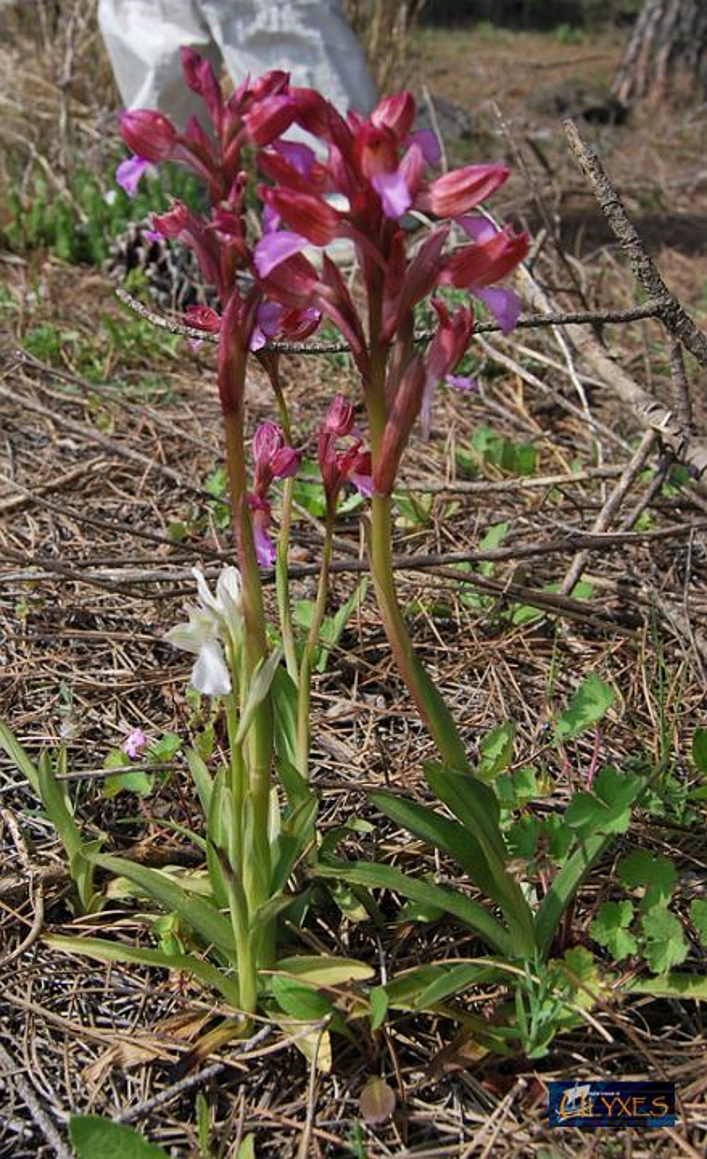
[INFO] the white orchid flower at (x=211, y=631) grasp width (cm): 2.1
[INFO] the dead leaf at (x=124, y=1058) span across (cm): 0.9
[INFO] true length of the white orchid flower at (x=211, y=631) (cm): 3.8
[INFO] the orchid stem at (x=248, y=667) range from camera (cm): 50.8
